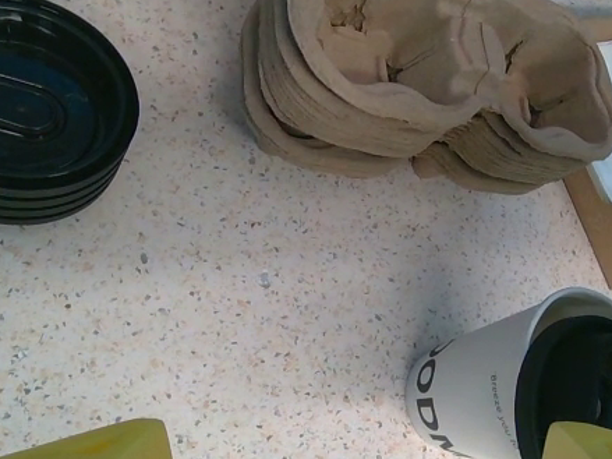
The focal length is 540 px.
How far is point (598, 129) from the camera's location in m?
0.311

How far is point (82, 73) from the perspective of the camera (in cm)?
25.3

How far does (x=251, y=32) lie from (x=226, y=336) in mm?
154

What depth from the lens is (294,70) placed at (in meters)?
0.234

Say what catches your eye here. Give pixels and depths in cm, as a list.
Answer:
- cup (481, 389): 23.5 cm

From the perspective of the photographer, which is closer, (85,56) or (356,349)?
(85,56)

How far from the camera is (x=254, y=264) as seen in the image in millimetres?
301

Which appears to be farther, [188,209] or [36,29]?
[188,209]

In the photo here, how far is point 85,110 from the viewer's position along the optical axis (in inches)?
9.88

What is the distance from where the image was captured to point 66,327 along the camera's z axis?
25.6cm

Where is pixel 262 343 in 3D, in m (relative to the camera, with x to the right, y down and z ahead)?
(-0.023, 0.061, 0.289)

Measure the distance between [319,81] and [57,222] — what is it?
0.470ft

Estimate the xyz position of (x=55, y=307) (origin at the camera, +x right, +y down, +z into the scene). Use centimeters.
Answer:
(-11.5, 3.6, 25.7)

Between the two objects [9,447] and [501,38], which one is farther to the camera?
[501,38]

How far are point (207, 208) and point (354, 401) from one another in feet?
0.439

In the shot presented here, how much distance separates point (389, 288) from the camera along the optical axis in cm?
33.1

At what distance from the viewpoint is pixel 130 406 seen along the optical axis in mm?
255

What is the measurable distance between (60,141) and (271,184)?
0.117 metres
